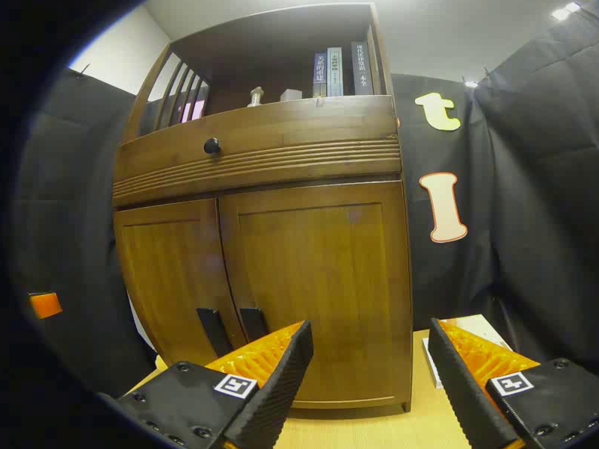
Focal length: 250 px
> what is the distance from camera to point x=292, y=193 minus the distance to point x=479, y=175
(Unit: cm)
-44.3cm.
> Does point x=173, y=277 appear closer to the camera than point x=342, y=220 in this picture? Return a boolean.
False
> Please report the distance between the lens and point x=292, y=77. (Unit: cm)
69.1cm.
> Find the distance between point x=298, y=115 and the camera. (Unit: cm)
32.9cm.
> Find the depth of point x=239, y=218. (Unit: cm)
34.8cm.
